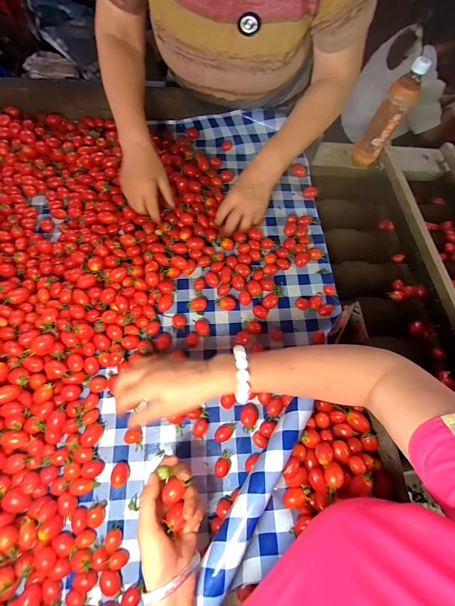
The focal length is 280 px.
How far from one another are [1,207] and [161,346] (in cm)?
46.6

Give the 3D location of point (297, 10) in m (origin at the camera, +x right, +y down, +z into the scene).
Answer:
(0.105, -0.441, 0.429)

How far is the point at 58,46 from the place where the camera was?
2.026 meters

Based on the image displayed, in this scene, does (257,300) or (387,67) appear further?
(387,67)

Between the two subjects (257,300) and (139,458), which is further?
(257,300)

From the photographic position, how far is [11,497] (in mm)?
398

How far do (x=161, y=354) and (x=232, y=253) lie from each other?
254 millimetres

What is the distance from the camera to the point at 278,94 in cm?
59.3

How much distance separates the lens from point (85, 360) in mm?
489

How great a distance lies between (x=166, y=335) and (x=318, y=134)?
0.482m

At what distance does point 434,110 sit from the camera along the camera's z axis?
1.363 meters

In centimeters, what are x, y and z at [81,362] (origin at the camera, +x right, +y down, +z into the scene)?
(-24.7, 10.1, 48.1)

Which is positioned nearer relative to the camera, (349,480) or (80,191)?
(349,480)

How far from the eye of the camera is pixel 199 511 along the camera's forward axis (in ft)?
1.167

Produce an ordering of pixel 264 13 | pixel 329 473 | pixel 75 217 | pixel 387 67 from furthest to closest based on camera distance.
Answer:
pixel 387 67, pixel 75 217, pixel 264 13, pixel 329 473

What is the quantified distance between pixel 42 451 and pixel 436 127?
198.9 centimetres

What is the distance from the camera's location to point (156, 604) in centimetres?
28.7

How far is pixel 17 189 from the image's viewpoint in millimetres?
629

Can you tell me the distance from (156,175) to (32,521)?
579 millimetres

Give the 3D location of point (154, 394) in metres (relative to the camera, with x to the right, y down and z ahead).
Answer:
(-0.091, 0.114, 0.354)

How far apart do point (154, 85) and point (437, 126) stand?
1452 millimetres

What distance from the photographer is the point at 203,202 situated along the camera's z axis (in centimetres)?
62.5

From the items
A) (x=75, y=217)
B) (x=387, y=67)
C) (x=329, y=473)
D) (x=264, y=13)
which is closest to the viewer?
(x=329, y=473)
